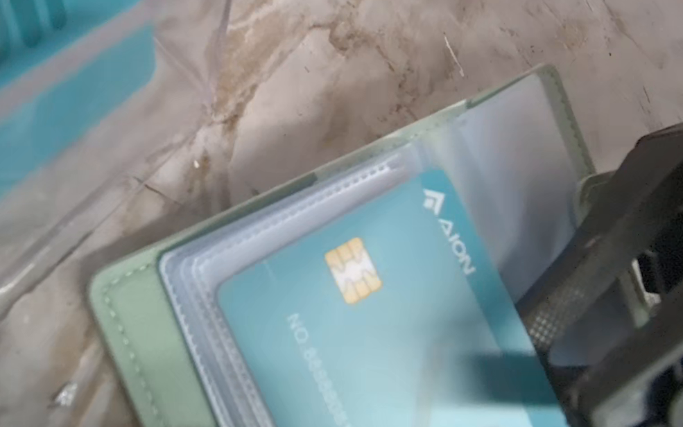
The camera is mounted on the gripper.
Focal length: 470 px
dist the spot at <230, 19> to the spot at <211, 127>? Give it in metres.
roughly 0.036 m
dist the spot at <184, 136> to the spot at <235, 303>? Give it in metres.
roughly 0.044 m
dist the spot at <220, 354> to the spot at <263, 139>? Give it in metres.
roughly 0.062 m
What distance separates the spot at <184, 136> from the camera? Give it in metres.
Depth: 0.113 m.
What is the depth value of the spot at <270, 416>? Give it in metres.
Somewhere near 0.092 m.
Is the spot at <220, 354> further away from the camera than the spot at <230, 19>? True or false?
false
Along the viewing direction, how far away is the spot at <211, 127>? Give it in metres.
I'd say 0.121 m.
